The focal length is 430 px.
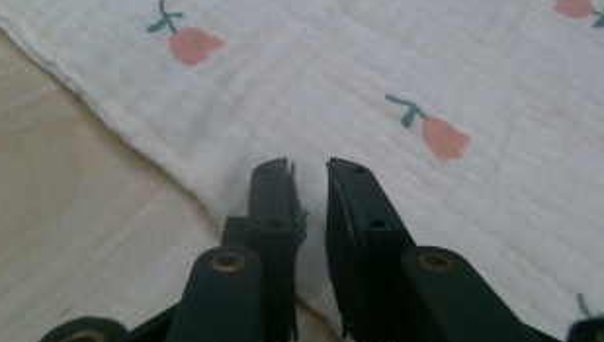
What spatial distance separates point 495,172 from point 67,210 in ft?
0.385

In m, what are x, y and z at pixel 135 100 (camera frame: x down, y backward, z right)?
(-0.021, -0.123, -0.050)

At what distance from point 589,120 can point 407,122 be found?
0.233 feet

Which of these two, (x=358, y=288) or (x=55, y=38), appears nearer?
(x=358, y=288)

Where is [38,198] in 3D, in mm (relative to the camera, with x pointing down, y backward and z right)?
(7, -106, -69)

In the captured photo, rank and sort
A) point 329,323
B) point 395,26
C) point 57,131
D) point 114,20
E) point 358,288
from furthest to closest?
1. point 395,26
2. point 114,20
3. point 57,131
4. point 329,323
5. point 358,288

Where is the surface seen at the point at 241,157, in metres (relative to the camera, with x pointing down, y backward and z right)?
(-0.003, -0.107, -0.016)

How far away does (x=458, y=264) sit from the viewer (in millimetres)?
68

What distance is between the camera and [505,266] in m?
0.106

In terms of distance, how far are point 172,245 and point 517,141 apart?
10.7cm

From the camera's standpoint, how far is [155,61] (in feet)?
0.428

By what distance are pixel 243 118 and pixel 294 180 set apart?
0.112 ft

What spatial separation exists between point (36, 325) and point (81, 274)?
14 mm

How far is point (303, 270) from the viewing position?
0.308 ft

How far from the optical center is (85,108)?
0.120 metres

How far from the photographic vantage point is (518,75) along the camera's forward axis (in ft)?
0.521

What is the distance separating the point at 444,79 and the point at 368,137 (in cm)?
4.4

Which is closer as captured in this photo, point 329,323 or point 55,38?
point 329,323

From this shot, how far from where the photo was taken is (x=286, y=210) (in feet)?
0.258

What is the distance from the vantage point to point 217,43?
0.139 m

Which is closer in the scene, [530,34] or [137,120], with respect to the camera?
[137,120]

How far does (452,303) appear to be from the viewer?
6.0 cm

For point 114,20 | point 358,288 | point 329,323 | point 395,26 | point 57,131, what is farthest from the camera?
point 395,26
